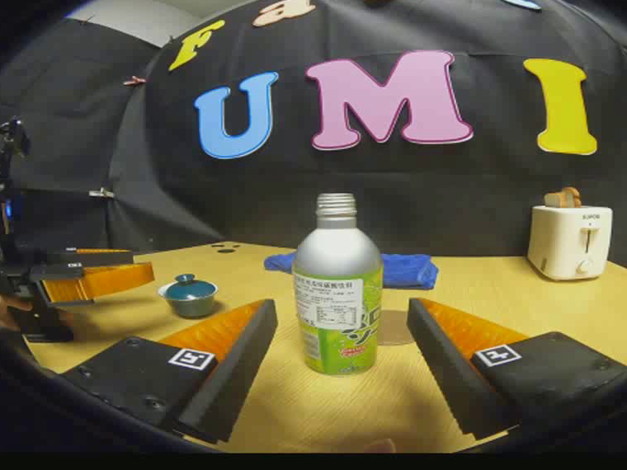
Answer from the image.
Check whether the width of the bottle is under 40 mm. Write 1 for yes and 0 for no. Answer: 0
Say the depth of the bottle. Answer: Approx. 172 mm
